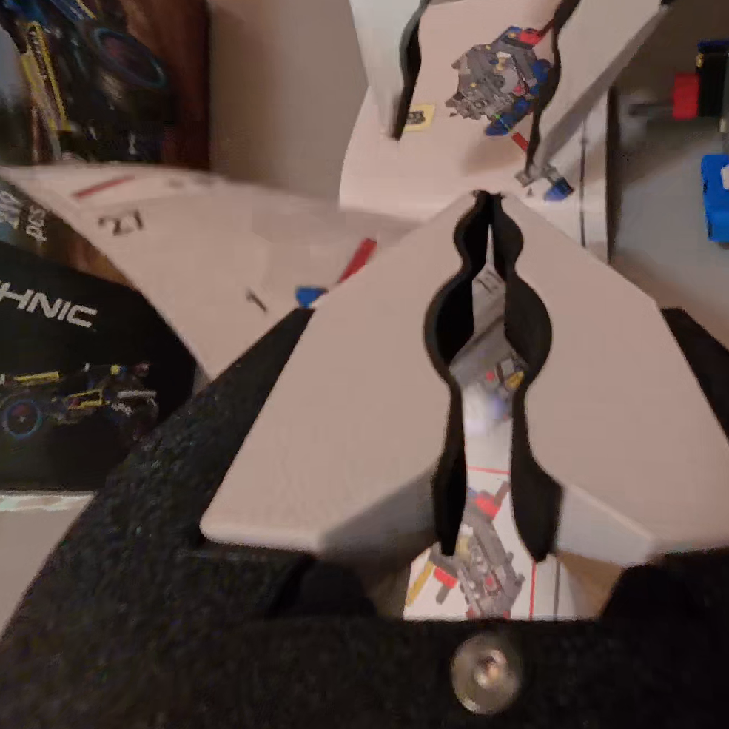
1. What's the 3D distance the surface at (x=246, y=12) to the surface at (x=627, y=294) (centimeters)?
29.9 cm.
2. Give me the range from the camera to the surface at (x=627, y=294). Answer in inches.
3.6 in.
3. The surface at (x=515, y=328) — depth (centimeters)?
10.8 cm.
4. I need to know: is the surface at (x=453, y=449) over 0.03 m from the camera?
Yes.
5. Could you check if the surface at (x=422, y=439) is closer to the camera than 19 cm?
Yes.
